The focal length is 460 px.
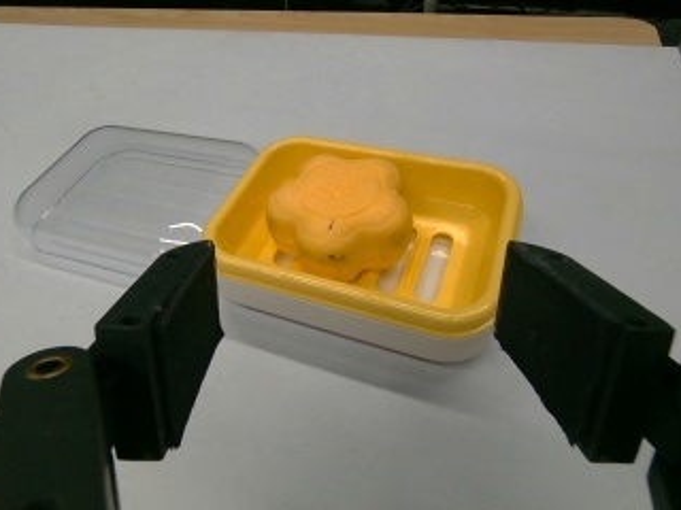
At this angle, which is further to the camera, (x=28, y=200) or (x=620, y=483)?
(x=28, y=200)

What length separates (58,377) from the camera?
0.062 metres

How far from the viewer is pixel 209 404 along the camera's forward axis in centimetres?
18.8

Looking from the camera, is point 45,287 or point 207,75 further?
point 207,75

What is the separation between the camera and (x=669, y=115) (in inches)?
11.46

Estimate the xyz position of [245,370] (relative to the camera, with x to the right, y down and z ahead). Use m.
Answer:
(-0.041, 0.050, 0.197)

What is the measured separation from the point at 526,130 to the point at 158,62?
0.304 metres

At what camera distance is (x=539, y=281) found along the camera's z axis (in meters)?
0.088

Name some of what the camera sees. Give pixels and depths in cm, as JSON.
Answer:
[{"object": "yellow soap dish", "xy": [464, 228], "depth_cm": 22.7}]

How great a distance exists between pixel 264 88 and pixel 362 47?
9.1cm

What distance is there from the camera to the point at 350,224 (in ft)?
0.608

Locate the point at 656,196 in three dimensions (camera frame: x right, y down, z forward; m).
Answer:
(0.165, -0.031, 0.248)

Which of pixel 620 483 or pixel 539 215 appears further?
pixel 539 215

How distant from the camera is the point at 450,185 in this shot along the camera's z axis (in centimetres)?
22.4

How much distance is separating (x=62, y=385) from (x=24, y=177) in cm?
30.6

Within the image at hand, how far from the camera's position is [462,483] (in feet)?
0.537

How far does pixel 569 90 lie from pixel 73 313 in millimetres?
332

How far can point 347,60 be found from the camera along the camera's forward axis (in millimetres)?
366
